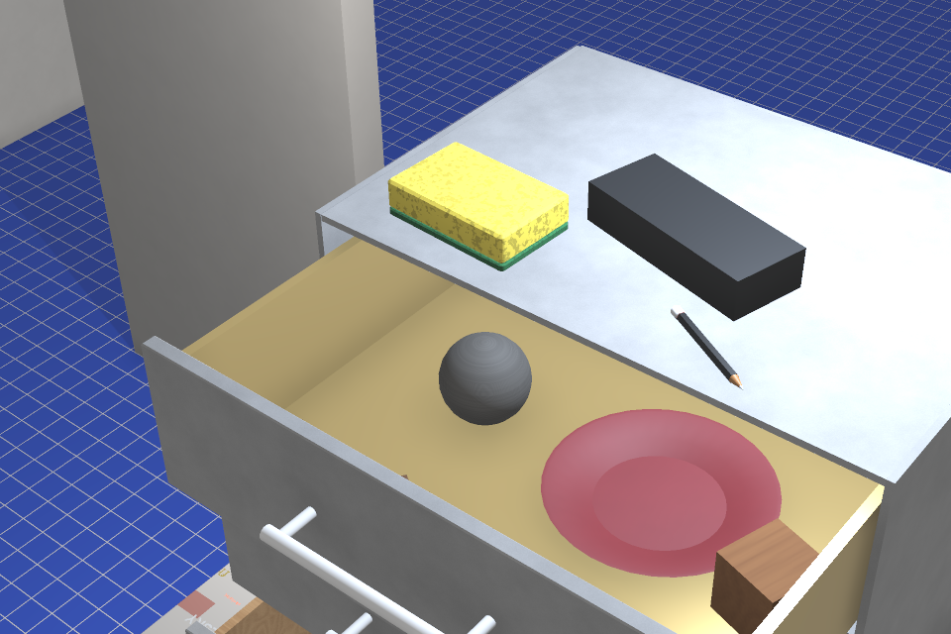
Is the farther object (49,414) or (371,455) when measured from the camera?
(49,414)

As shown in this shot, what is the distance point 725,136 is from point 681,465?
0.27m

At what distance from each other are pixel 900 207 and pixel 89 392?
2259 millimetres

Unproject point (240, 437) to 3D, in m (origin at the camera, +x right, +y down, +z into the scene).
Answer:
(-0.148, 0.076, 0.940)

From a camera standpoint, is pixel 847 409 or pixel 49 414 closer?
pixel 847 409

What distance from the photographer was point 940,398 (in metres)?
0.90

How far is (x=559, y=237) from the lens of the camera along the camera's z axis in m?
1.04

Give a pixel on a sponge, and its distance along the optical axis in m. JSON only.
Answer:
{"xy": [478, 205], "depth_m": 1.017}

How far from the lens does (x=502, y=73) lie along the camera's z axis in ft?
13.29

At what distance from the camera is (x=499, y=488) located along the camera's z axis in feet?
3.37

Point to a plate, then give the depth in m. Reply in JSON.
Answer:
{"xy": [658, 490], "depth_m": 1.017}

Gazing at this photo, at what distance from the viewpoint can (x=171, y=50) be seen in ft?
8.19

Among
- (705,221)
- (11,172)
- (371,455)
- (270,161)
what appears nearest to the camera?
(705,221)

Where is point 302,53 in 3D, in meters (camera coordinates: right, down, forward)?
(-0.264, -0.401, 2.281)

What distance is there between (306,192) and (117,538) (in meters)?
0.75

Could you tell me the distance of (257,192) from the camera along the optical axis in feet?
8.35

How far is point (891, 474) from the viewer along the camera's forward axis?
844 millimetres

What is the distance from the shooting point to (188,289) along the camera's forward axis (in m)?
2.85

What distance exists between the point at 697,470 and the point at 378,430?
0.751 feet
